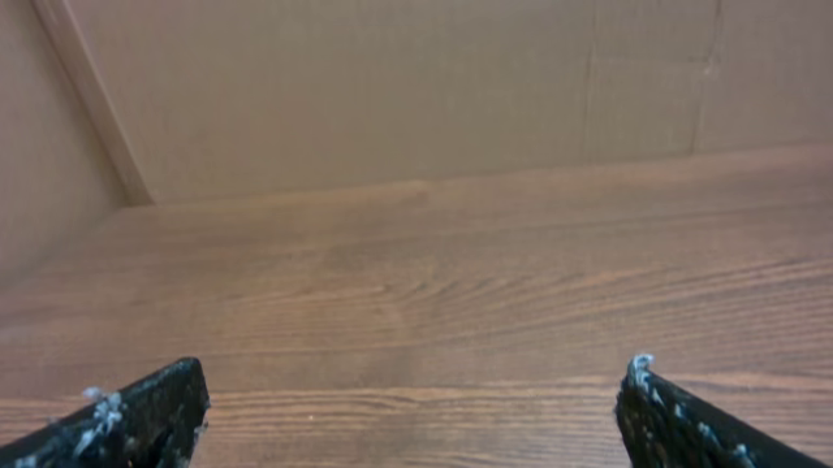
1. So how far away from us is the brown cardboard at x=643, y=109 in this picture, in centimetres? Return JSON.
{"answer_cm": 56.0}
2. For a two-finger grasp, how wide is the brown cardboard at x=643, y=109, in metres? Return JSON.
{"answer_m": 0.144}
